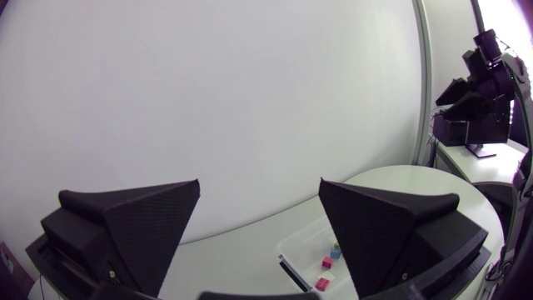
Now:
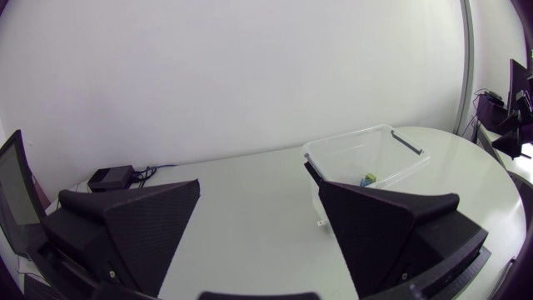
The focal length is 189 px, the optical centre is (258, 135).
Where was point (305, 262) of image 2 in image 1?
out of view
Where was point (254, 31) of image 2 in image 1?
[208, 114]
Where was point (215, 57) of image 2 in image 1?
[169, 147]
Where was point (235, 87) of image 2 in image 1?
[194, 176]
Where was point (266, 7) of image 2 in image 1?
[220, 85]
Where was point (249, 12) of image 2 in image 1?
[201, 92]
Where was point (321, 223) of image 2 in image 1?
hidden
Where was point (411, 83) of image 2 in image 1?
[369, 128]
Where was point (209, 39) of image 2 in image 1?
[160, 128]
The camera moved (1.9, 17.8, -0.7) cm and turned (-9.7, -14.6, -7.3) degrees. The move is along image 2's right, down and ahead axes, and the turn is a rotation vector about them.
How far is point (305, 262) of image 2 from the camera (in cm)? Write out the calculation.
In image 1: out of view, so can't triangulate
Depth by eye ≈ 33.1 cm
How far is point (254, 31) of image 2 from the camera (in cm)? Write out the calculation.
In image 1: (208, 114)
Lens distortion: too large to triangulate
Depth by eye ≈ 55.8 cm
